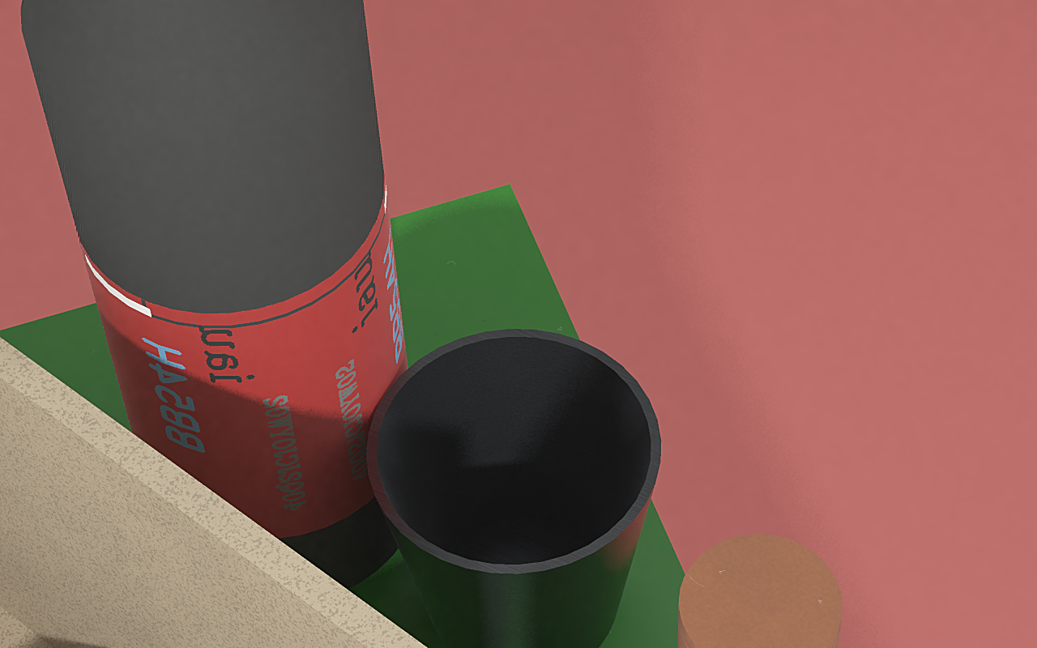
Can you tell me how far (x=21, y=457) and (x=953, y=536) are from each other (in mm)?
1182

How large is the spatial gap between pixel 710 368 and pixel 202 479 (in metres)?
1.144

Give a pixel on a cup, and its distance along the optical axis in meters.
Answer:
(516,486), 0.831 meters

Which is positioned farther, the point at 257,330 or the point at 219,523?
the point at 257,330

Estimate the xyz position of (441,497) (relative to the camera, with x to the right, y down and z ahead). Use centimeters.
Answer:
(-2.4, 5.5, 81.8)

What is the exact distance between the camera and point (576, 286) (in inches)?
76.62

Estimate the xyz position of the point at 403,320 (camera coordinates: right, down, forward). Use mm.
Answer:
(-40, -1, 897)

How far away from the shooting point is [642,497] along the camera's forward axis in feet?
2.456

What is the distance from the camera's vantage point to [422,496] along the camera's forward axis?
0.806 metres

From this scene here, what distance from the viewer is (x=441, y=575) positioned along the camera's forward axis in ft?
2.465

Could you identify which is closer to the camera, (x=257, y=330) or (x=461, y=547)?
(x=257, y=330)

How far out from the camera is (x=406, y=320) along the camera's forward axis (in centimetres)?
89.6

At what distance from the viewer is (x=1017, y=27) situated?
208.7cm

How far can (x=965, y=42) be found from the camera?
2.079 metres

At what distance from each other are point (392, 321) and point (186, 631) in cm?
11.3

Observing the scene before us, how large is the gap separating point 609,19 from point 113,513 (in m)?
1.462

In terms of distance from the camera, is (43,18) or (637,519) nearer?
(43,18)

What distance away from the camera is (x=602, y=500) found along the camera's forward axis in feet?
2.677
